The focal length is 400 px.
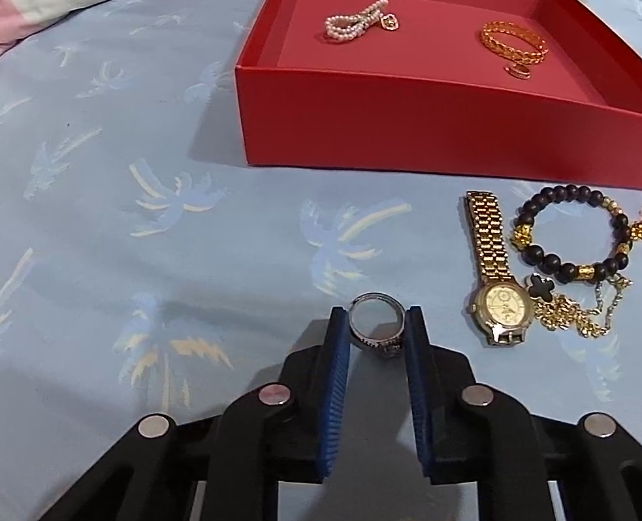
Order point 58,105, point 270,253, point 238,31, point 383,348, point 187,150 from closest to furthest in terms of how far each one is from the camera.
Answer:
point 383,348 → point 270,253 → point 187,150 → point 58,105 → point 238,31

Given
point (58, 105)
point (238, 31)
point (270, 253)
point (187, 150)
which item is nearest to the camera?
point (270, 253)

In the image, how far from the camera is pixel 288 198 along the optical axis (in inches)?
6.50

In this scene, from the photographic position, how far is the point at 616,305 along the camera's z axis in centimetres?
13.6

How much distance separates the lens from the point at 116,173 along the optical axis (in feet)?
0.56

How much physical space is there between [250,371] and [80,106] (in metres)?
0.20

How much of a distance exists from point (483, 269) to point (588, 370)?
0.06m

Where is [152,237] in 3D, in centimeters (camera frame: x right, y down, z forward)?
(-6.8, -0.8, 15.3)

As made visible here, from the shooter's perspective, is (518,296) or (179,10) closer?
(518,296)

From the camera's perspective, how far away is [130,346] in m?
0.13

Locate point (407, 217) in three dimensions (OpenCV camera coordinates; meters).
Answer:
(0.035, -0.017, 0.161)

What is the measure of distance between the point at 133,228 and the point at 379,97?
0.368 ft

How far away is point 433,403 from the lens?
0.08m

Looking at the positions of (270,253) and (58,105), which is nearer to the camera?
(270,253)

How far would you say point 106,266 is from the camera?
0.14 metres

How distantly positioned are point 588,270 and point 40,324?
219mm

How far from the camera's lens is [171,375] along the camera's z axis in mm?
123

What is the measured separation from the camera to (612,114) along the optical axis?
0.13 metres

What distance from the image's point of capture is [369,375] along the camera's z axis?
0.411 feet

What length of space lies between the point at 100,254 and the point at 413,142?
5.41 inches

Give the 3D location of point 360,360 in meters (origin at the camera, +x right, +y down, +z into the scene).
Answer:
(0.012, 0.033, 0.128)

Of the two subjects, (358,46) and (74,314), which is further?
(358,46)

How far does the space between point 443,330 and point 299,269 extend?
5.5cm
